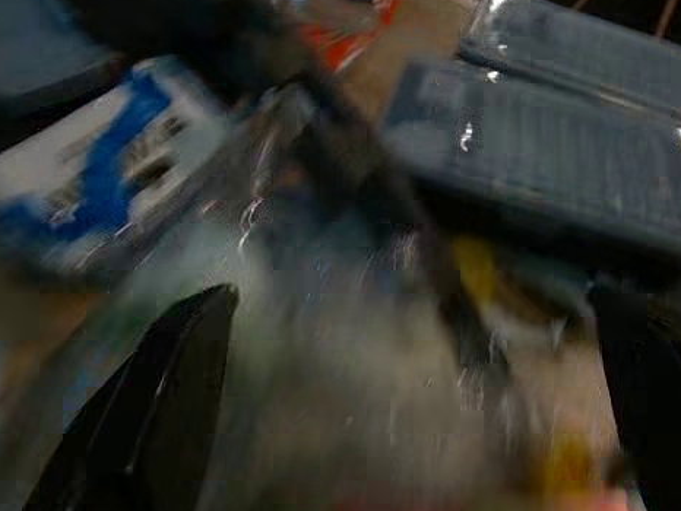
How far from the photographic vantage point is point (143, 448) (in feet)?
0.232

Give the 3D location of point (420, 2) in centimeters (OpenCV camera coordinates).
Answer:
(7.5, -23.8, 53.5)

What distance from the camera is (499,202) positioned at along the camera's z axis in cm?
30.8

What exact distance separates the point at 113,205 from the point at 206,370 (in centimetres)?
18.6

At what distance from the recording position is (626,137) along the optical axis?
0.361m

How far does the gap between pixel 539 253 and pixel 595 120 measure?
0.116 m

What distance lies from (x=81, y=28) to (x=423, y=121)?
211mm

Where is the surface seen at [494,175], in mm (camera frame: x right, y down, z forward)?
(83, -43, 312)

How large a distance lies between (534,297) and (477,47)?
0.729 ft

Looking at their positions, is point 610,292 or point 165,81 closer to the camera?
point 610,292

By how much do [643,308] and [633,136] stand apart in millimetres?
323

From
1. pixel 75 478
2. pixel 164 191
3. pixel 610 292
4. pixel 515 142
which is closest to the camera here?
pixel 75 478

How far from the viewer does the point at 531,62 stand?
0.428 m

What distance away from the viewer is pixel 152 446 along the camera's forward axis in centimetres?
7.3

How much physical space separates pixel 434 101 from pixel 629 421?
29.2cm

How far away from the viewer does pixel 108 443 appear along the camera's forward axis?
6.9cm

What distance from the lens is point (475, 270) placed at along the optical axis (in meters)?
0.296

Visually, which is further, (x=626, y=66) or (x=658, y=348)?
(x=626, y=66)

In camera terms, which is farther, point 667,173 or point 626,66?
point 626,66

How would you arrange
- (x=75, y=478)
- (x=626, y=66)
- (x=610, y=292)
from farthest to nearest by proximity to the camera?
(x=626, y=66), (x=610, y=292), (x=75, y=478)

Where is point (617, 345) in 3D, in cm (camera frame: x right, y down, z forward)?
(4.3, 1.4, 9.1)

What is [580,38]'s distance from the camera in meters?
0.460

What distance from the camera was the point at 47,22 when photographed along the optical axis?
350mm
